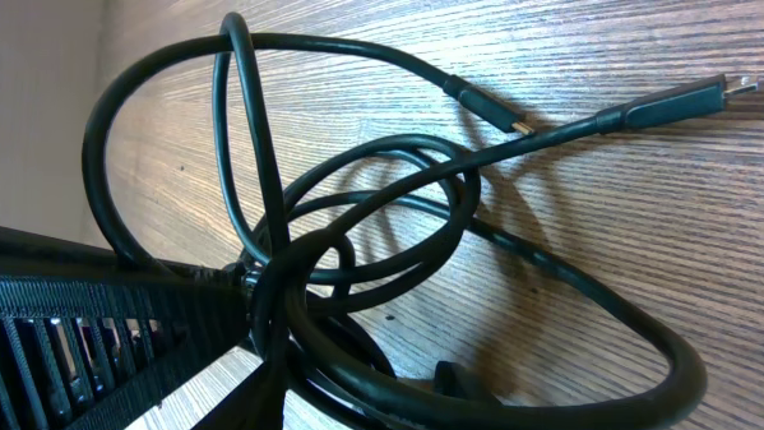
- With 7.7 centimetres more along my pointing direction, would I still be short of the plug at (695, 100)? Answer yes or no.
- No
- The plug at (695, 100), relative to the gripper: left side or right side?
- It's right for the plug at (695, 100).
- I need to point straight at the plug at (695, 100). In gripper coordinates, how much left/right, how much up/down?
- It's 8.4 centimetres right and 5.8 centimetres up.
